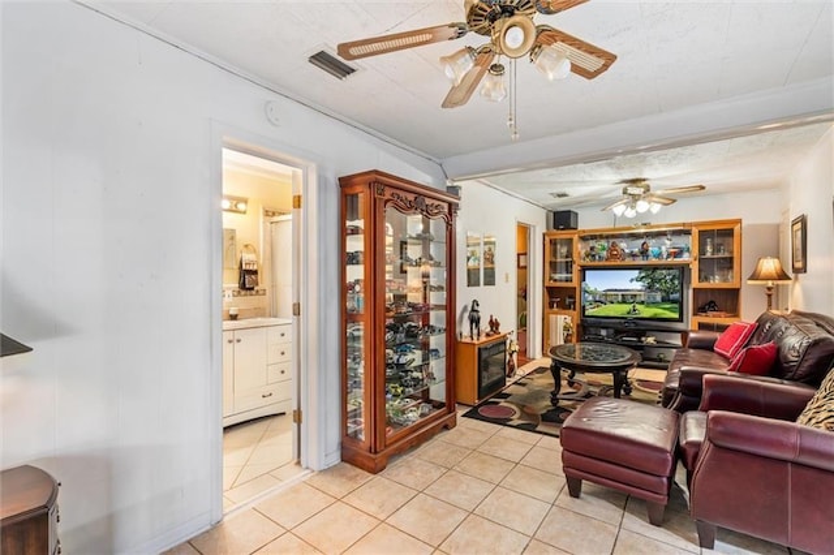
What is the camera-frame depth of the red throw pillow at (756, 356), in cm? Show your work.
Opposite edges: (734, 358), (776, 358)
Real size across the view ≈ 30.2 cm
Size in pixels = 776 − 734 = 42 px
Focal length ≈ 390 px
Distance from the camera = focal length × real size / size in pixels = 390 × 30.2 / 42 = 280.4 cm
